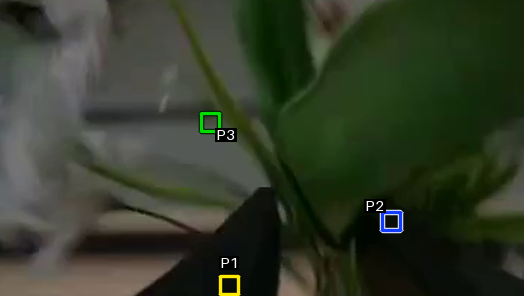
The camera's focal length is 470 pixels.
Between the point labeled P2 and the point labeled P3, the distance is 67 inches.
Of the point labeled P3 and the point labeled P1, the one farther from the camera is the point labeled P3.
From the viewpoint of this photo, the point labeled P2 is 3 inches away.
